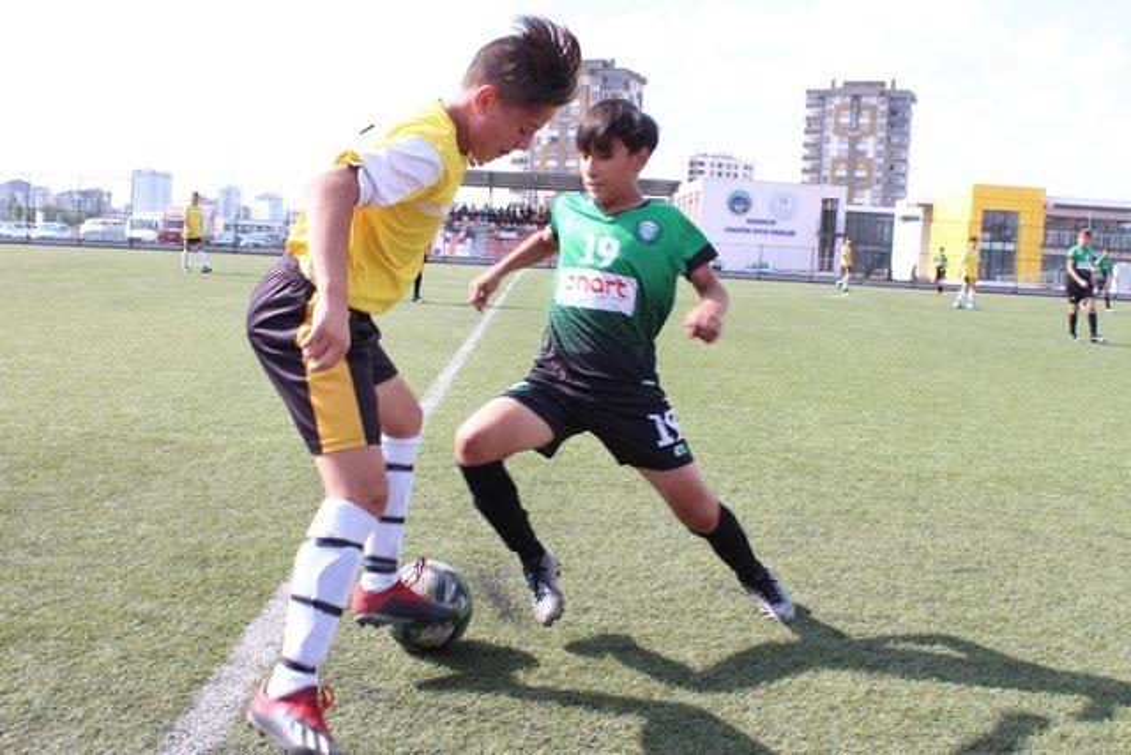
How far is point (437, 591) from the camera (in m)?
3.148
